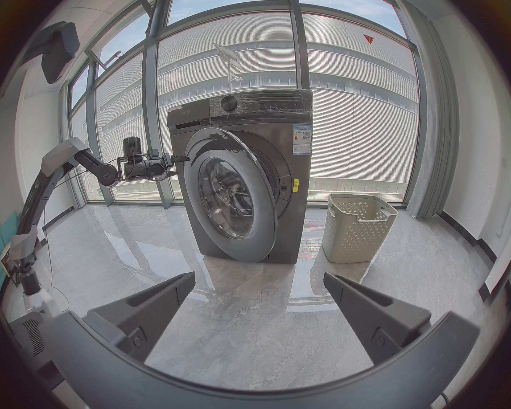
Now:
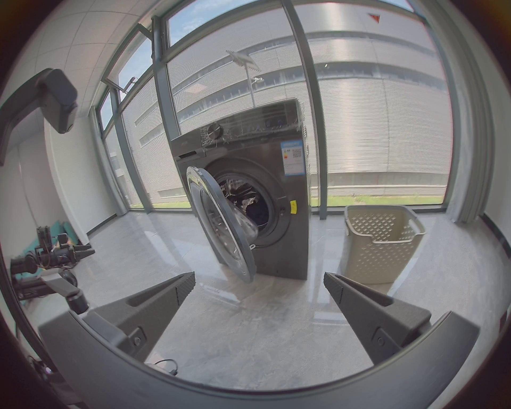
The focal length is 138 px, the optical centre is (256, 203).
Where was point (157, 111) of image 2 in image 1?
[137, 89]
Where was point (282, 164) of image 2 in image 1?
[292, 143]
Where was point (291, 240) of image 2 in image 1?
[288, 220]
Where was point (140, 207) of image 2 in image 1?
[100, 199]
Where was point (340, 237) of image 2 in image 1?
[317, 227]
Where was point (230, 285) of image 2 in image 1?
[217, 276]
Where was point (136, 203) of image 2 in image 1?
[94, 195]
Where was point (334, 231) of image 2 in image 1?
[307, 221]
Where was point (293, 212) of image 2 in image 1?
[295, 190]
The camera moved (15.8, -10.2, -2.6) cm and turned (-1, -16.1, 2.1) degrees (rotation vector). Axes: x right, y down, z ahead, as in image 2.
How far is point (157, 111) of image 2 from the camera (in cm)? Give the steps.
Match in image 1: (137, 89)
Lens distortion: too large to triangulate
Estimated depth: about 130.1 cm
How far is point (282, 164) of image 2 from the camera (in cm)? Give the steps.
Match in image 1: (292, 143)
Lens distortion: small
With the camera's turn undone = (292, 143) rotated by (1, 16.1, -2.1) degrees = (336, 130)
Parallax in x = 336 - 282 = 54 px
Pixels from centre = 336 - 256 = 80 px
Depth = (focal length * move right - pixels from centre * move ahead) / parallax = (138 * 15.8 - 80 * (-2.6)) / 54 = (2180.4 - (-208)) / 54 = 2388.4 / 54 = 44.2 cm
